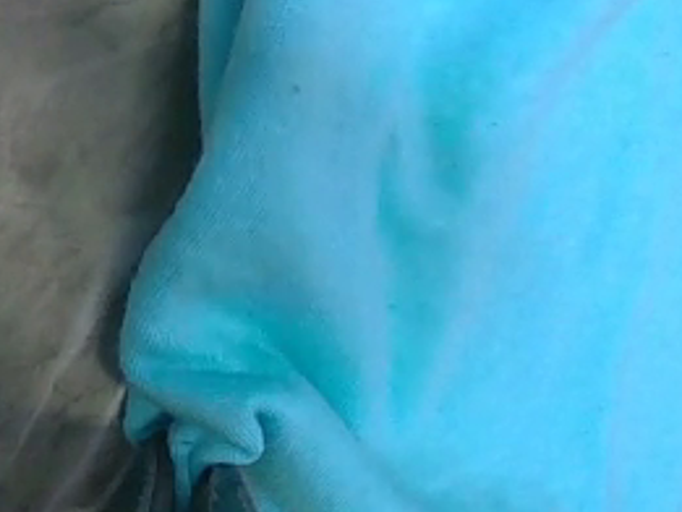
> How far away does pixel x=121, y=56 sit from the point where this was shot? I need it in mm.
127 mm, roughly.
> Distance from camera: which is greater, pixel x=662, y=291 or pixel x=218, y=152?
Probably pixel x=662, y=291.
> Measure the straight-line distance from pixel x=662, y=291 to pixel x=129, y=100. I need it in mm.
Estimated: 129 mm.
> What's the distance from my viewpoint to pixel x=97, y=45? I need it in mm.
Depth: 124 mm.
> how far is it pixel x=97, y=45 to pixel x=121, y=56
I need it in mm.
I get 4 mm.
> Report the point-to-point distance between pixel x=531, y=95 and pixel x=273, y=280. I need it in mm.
Best guess: 55 mm.
